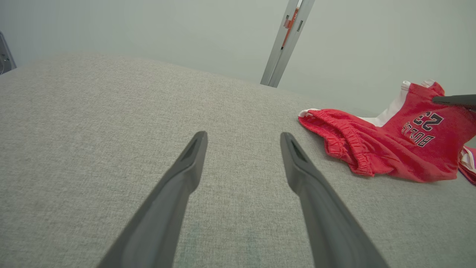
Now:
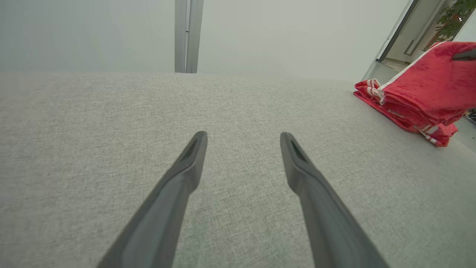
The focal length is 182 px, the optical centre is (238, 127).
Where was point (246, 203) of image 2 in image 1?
[331, 183]
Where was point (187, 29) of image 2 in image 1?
[281, 52]
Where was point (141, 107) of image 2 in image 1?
[262, 107]
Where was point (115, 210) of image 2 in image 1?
[261, 159]
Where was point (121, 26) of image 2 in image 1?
[233, 43]
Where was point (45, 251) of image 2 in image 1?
[232, 166]
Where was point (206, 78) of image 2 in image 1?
[298, 96]
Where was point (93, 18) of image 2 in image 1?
[216, 34]
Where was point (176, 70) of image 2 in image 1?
[261, 83]
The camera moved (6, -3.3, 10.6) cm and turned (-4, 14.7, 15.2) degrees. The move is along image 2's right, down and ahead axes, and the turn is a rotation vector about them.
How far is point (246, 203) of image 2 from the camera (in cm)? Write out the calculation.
Same point in image 1: (331, 183)
Lens distortion: small
Without the rotation = (331, 183) rotated by (4, -14.7, -15.2) degrees = (286, 147)
Disparity in y = 147 - 203 = -56 px
Pixels from centre = 147 - 127 = 20 px
Depth = (focal length × move down - pixels from centre × move ahead) / disparity = (182 × (-3.3) - 20 × 10.6) / (-56) = (-600.6 - 212) / (-56) = -812.6 / (-56) = 14.5 cm
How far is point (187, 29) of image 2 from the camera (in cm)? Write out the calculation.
Same point in image 1: (281, 52)
Lens distortion: small
Without the rotation = (281, 52) rotated by (4, -14.7, -15.2) degrees = (212, 35)
Disparity in x = 212 - 187 = 25 px
Pixels from centre = 212 - 238 = -26 px
Depth = (focal length × move right - pixels from centre × move ahead) / disparity = (182 × 6 - (-26) × 10.6) / 25 = (1092 - (-275.6)) / 25 = 1367.6 / 25 = 54.7 cm
